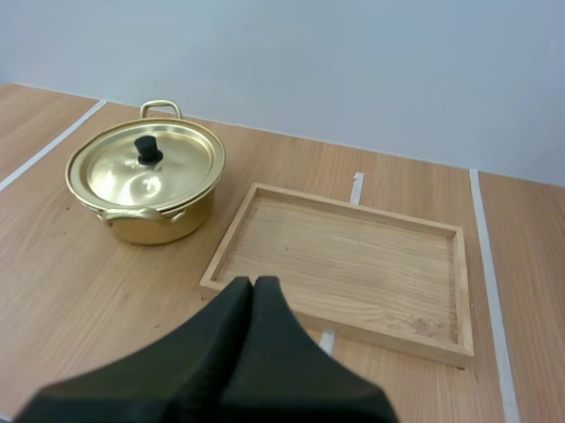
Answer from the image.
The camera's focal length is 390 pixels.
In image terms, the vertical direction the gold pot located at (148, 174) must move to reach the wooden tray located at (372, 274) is down.
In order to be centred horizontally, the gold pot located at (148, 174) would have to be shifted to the right.
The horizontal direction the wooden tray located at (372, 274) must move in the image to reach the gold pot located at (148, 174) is left.
